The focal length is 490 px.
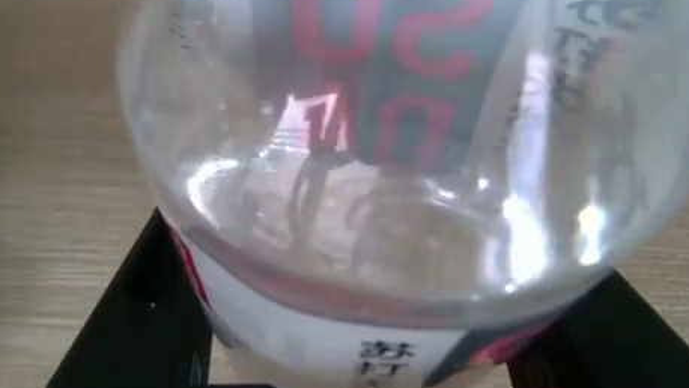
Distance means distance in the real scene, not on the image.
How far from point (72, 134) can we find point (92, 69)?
47 mm

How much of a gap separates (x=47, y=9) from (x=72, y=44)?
40 mm

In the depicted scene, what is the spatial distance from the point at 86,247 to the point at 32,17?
17.7 centimetres

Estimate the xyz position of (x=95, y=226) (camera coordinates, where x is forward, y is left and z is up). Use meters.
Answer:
(0.250, 0.131, -0.017)

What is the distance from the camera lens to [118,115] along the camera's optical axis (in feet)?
0.912

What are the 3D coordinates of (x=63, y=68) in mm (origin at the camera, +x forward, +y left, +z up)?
(292, 176, 79)

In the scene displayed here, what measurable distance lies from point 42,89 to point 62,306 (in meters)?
0.139

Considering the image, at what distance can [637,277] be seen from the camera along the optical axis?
0.806ft

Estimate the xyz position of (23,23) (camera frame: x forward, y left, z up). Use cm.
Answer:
(30.6, 21.4, 11.4)

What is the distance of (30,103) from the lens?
28.1cm

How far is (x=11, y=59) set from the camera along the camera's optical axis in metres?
0.294

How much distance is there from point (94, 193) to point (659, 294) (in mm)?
286

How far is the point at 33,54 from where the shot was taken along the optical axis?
0.296 m

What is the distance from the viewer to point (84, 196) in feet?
0.843

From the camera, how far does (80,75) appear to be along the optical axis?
28.9 centimetres

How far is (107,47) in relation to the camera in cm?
29.9

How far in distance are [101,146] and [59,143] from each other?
26 mm

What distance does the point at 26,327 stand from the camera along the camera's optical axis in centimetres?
22.8

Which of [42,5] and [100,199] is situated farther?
[42,5]
